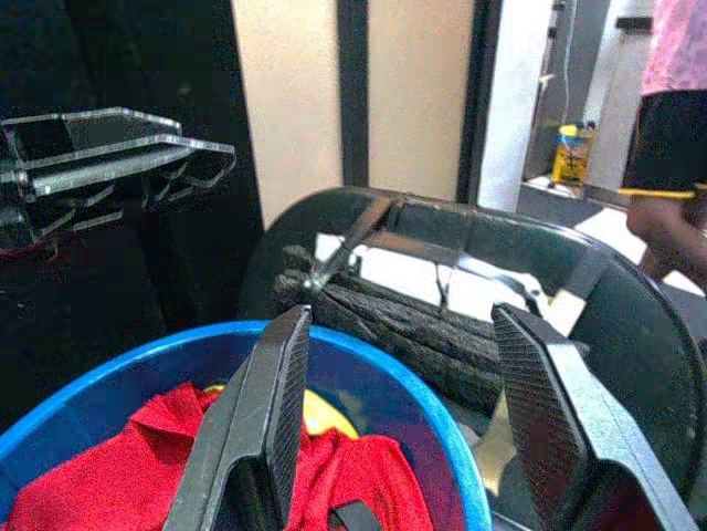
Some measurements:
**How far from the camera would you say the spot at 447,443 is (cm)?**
26.1 cm from the camera.

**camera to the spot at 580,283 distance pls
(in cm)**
The camera is 31.2 cm from the spot at 580,283.

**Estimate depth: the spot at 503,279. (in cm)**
33.7 cm, roughly.

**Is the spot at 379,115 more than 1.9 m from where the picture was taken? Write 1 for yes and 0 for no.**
0

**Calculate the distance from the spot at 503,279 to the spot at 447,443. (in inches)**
Close to 5.2 in.

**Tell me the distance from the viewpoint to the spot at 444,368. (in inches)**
Estimated at 12.1 in.

